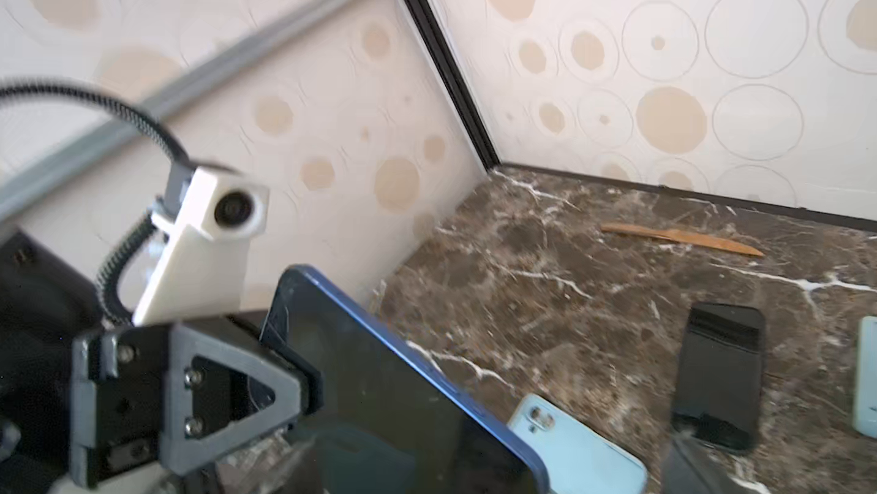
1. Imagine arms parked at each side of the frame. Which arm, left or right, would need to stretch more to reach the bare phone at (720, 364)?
Left
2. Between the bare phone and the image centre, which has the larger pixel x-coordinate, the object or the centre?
The object
